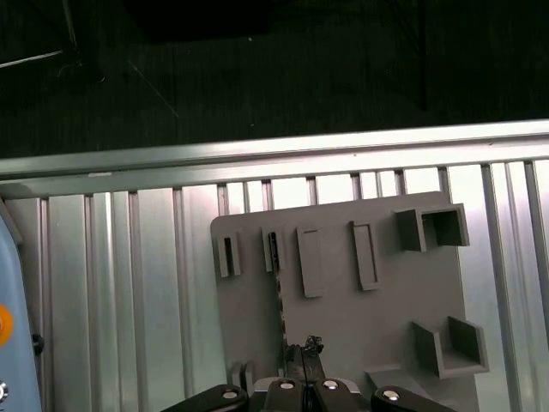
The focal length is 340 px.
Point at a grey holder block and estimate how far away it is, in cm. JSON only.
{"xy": [458, 358], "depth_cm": 26.5}
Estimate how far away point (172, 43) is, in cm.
118.3
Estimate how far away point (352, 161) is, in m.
0.304
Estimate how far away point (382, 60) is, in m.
1.172
